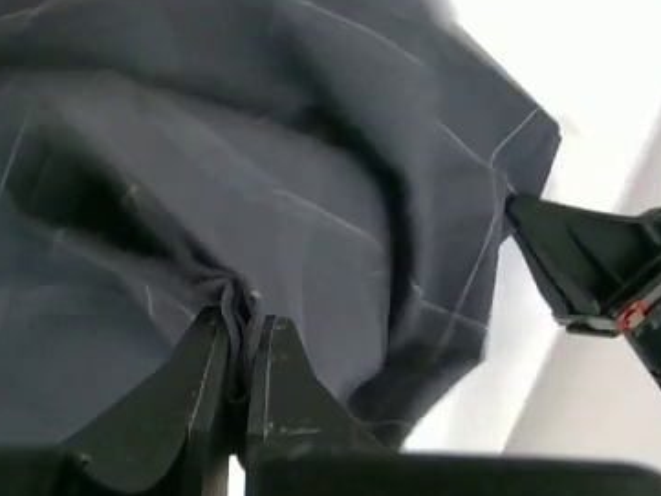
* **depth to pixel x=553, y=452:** 857 millimeters.
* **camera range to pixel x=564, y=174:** 663 millimeters.
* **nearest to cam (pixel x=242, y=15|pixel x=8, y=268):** Pixel x=8, y=268.
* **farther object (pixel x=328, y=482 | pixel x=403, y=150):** Pixel x=403, y=150.
